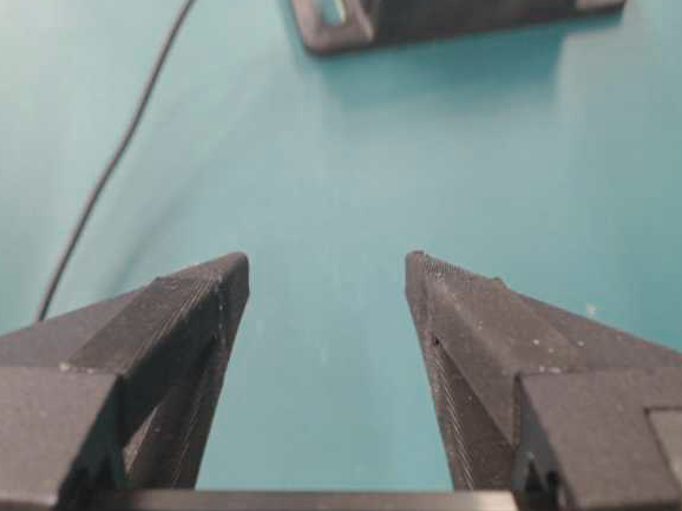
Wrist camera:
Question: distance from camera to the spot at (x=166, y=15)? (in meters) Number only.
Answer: 0.354

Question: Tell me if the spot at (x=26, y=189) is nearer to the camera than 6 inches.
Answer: no

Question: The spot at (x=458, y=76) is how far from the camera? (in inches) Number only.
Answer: 14.4

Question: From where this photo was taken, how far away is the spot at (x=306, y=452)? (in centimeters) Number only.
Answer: 26.1

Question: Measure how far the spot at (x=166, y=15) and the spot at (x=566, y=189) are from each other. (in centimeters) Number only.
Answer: 19.8

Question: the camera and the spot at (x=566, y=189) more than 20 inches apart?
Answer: no

